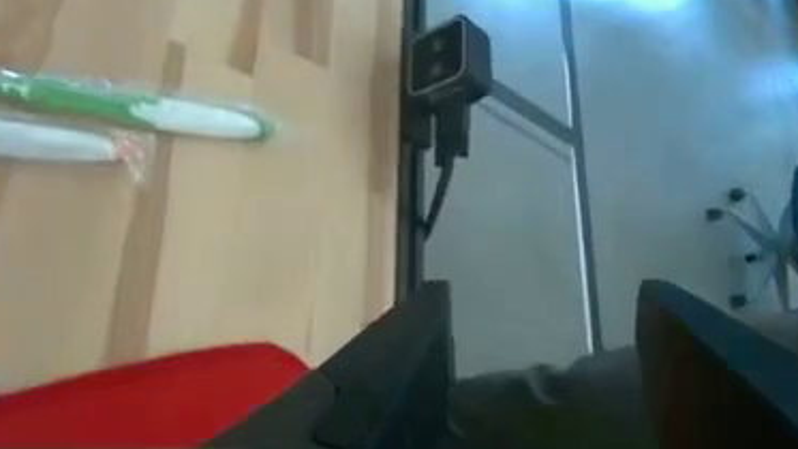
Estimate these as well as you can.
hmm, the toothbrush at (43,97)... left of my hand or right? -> left
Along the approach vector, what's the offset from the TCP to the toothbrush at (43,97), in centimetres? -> about 16.2 centimetres
